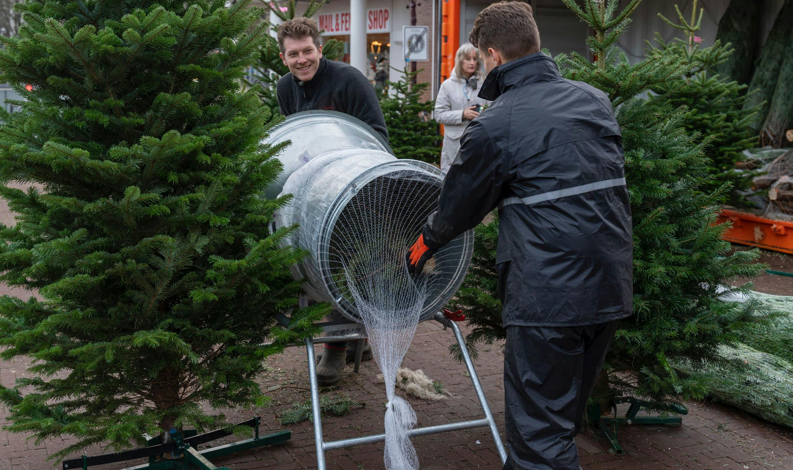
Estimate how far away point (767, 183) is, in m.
8.742
